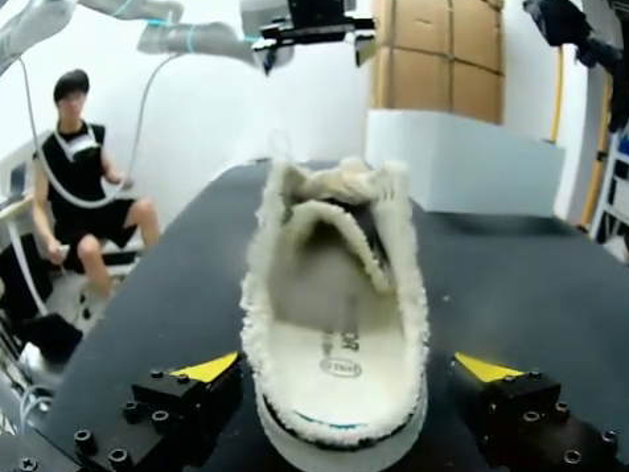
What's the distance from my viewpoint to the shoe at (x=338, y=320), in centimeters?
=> Looks like 13.5 centimeters.
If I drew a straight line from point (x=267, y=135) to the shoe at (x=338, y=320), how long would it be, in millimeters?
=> That's roughly 1509 millimeters.
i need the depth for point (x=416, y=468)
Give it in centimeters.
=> Looks like 8.4 centimeters.
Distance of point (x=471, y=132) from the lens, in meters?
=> I'd say 0.326 meters.
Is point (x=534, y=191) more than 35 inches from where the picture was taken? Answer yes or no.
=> no
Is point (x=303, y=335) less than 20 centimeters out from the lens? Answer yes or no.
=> yes
